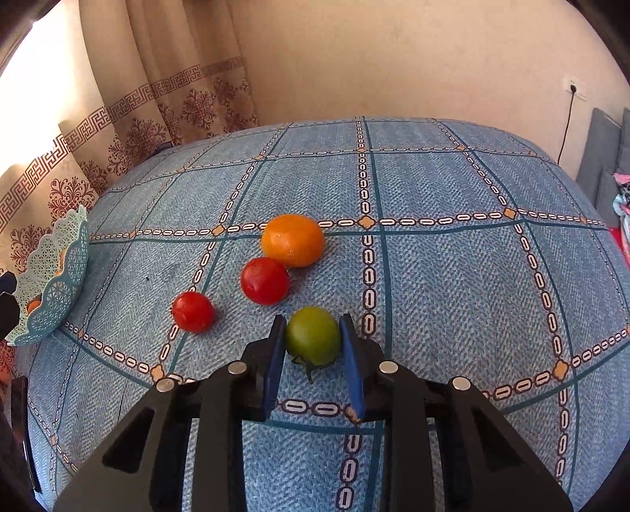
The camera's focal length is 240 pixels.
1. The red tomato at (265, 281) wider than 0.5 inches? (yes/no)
Yes
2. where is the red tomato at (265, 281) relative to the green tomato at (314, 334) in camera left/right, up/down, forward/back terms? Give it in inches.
1.1 to the left, 0.8 up, 1.2 forward
